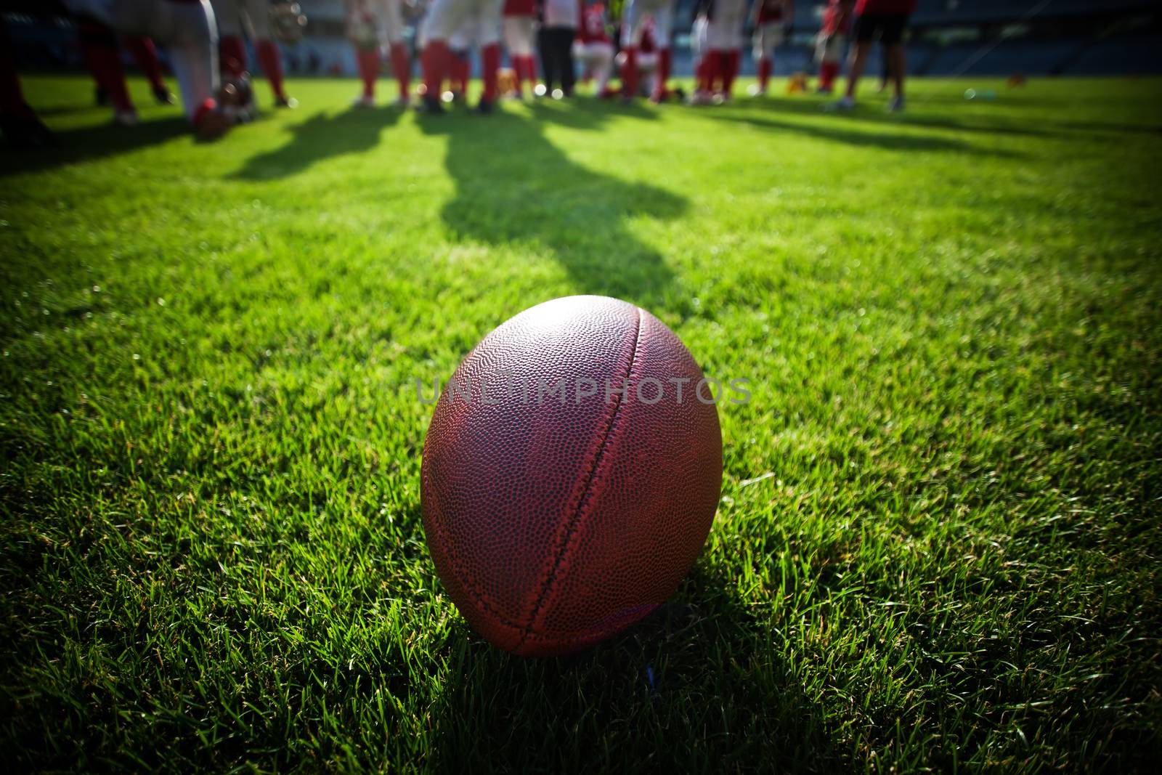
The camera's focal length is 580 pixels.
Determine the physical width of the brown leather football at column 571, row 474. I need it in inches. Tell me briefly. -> Just about 6.5 inches.
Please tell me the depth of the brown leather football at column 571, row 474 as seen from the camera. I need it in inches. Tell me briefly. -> Approximately 12.5 inches.
